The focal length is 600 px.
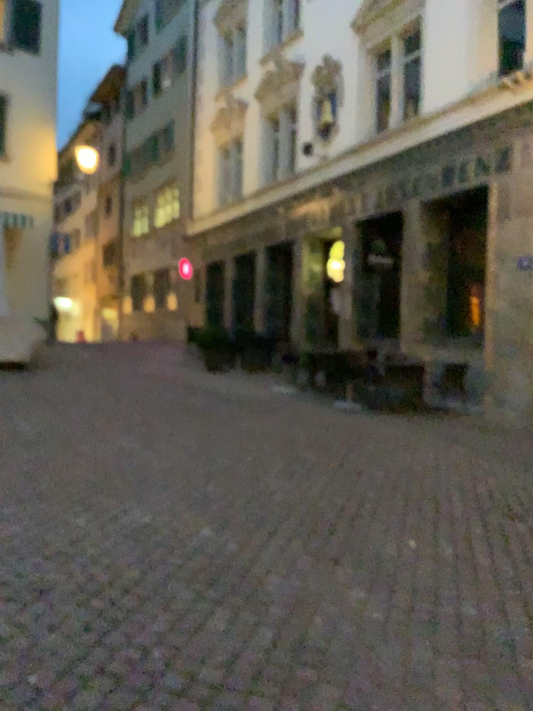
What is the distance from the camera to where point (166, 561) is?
310cm

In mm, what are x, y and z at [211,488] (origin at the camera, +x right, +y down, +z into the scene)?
(-392, 1017, 4328)

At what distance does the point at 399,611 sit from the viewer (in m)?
2.79

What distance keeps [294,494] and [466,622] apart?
1811 mm

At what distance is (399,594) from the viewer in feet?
9.69

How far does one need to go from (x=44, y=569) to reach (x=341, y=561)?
154 cm

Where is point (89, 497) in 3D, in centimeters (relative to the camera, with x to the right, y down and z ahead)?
(-115, 97, 390)

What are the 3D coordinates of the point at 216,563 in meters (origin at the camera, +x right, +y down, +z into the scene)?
(-0.25, 1.13, 3.13)

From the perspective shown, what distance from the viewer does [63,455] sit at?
4750 mm

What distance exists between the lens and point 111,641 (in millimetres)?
2348

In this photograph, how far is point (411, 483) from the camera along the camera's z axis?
16.2 ft

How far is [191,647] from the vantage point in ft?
7.75

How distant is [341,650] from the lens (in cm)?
243

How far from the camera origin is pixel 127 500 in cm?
393

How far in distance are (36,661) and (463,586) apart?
2.08 metres
